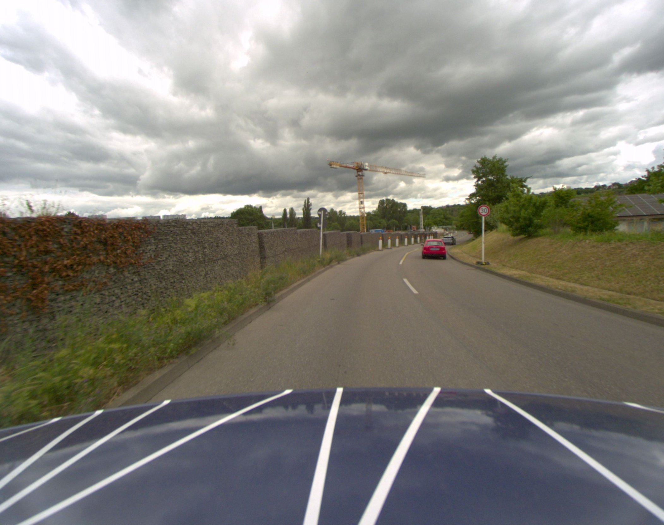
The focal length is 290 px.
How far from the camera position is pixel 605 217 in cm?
1217

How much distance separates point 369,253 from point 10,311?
79.1 feet

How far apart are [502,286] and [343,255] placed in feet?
36.9

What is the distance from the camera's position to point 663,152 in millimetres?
8712

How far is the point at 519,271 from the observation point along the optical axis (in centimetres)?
1257

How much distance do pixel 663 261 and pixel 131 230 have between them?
41.0ft

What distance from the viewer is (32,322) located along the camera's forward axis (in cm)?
333

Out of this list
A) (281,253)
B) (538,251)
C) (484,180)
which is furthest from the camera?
(484,180)

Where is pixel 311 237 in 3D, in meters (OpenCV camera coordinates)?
(-1.15, -1.52, 17.01)

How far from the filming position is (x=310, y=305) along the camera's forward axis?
740 centimetres

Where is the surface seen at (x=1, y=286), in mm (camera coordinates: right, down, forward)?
(-3432, 238, 3125)

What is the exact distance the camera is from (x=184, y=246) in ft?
20.3

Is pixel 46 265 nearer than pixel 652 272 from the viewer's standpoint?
Yes

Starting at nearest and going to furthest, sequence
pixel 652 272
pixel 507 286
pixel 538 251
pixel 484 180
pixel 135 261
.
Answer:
pixel 135 261 < pixel 652 272 < pixel 507 286 < pixel 538 251 < pixel 484 180

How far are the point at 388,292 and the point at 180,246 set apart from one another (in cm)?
563

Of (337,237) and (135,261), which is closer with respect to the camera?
(135,261)

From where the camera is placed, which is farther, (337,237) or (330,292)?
(337,237)

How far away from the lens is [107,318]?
4.34 meters

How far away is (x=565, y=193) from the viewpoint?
754 inches

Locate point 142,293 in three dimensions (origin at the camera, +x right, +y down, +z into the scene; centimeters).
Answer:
(-321, 51, 503)

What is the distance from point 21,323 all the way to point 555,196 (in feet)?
84.3

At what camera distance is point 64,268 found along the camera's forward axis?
3.76 metres

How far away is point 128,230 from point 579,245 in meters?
15.3
